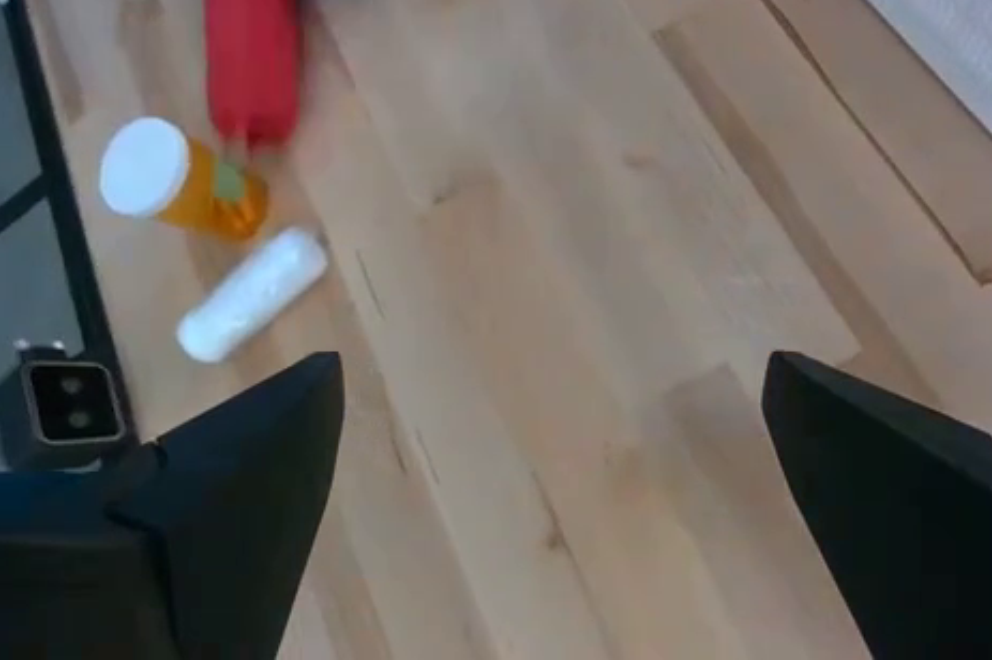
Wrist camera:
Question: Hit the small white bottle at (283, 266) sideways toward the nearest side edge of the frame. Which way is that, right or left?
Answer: Left

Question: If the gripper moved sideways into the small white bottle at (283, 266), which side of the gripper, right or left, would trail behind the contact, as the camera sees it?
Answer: Right

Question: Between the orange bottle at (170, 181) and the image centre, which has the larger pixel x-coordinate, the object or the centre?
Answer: The centre

